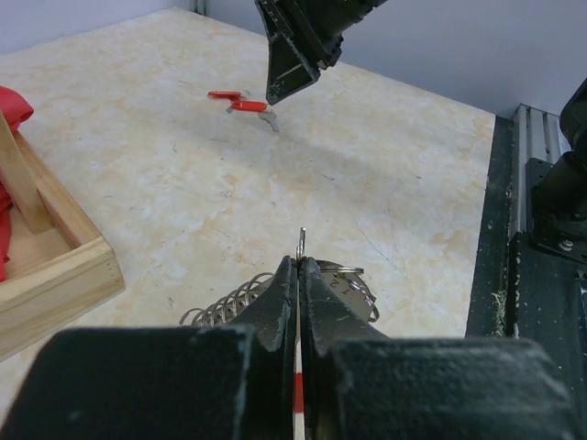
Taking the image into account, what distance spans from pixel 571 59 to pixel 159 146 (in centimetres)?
68.2

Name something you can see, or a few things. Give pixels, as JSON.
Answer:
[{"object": "thin grey wire keyring", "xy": [300, 240]}]

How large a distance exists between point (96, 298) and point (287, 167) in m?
0.250

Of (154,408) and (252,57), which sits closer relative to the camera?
(154,408)

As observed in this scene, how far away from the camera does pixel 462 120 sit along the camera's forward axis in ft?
1.964

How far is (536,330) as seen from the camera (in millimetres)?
319

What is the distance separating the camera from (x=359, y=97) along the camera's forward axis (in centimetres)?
59.9

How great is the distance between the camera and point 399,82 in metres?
0.669

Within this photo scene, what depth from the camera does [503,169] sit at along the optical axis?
0.524 metres

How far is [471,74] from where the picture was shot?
0.679 m

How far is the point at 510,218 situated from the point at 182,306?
399mm

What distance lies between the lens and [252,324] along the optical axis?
3.13 inches

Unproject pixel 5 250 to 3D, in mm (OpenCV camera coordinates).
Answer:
(-237, 24, 287)

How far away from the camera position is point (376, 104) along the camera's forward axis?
592 millimetres

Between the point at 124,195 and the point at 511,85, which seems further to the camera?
the point at 511,85

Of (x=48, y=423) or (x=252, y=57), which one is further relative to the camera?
(x=252, y=57)

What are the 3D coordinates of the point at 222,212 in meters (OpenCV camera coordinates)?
(-0.077, -0.009, 0.366)

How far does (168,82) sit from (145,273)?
0.351m
